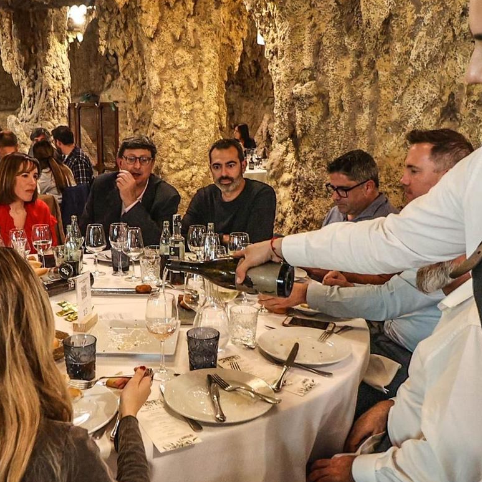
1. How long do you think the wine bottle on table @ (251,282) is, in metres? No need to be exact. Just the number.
0.32
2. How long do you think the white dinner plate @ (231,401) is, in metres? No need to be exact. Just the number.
0.25
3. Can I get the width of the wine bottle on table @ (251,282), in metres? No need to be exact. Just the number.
0.08
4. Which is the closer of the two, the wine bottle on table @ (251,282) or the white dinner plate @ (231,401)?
white dinner plate
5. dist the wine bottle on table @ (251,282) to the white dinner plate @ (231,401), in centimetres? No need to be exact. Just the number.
38
